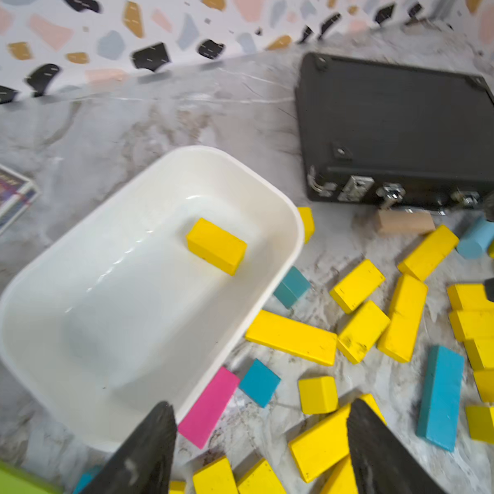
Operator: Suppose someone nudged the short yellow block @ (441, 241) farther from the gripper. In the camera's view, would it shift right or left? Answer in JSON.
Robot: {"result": "right"}
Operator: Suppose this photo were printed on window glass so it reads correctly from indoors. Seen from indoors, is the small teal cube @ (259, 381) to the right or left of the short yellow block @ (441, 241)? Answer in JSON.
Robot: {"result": "left"}
